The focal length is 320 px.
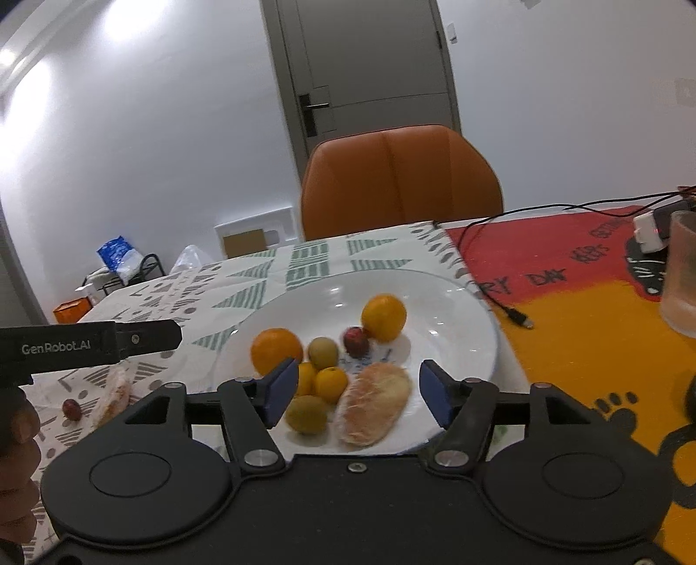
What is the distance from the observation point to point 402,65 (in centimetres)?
137.2

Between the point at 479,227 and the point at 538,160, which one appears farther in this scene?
the point at 538,160

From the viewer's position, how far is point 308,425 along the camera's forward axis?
0.19 metres

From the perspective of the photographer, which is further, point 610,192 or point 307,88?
point 307,88

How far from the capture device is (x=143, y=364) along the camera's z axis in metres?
0.30

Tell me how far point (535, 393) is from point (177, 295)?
498 mm

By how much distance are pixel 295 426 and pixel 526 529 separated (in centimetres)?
17.6

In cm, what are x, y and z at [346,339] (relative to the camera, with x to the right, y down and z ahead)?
(-0.8, 4.1, 25.1)

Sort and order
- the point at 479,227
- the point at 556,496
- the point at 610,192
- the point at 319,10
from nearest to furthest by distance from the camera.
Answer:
1. the point at 556,496
2. the point at 479,227
3. the point at 610,192
4. the point at 319,10

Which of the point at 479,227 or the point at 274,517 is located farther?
the point at 479,227

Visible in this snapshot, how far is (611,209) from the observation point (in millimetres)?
460

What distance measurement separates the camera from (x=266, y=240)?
5.698 ft

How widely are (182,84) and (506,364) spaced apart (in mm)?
1923

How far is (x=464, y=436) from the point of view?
0.209 feet

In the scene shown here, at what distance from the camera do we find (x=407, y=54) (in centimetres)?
134.1

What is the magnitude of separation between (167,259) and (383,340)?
195.3 centimetres

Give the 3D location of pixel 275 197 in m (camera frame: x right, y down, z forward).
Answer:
(-0.441, -0.480, 1.667)

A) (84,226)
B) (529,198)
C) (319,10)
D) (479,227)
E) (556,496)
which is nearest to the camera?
(556,496)

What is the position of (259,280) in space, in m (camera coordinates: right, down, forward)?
(-0.134, -0.008, 0.432)

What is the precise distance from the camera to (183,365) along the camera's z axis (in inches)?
11.49

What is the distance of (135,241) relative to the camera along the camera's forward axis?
5.615ft

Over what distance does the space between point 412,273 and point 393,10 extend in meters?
1.70

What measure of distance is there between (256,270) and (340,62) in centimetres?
142.7
